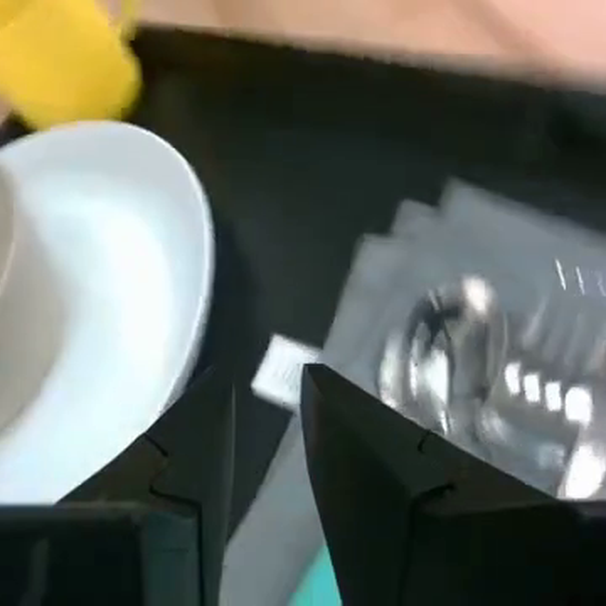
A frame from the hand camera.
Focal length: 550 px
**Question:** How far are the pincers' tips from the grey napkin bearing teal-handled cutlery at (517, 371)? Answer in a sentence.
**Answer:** The separation between the fingertips and the grey napkin bearing teal-handled cutlery at (517, 371) measures 5.5 in.

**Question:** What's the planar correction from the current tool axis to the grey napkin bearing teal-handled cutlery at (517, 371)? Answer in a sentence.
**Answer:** The alignment correction needed for the grey napkin bearing teal-handled cutlery at (517, 371) in the end effector's frame is 3.9 in to the right and 1.6 in down.

